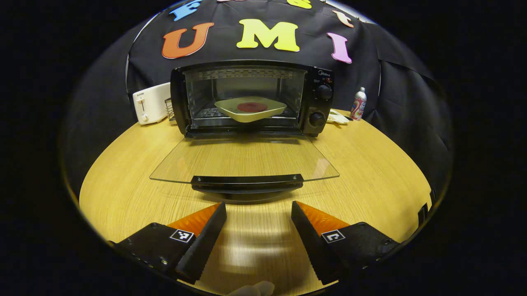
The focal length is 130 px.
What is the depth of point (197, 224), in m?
0.09
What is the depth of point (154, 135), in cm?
29.3
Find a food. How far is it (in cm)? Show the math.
Position in the image: (251, 106)
Opposite edges: (236, 106), (267, 106)
Span in pixels = 267 - 236 = 31 px
Real span ~ 6.9 cm
Distance = focal length * real span / span in pixels = 130 * 6.9 / 31 = 28.9 cm
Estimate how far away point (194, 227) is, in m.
0.08
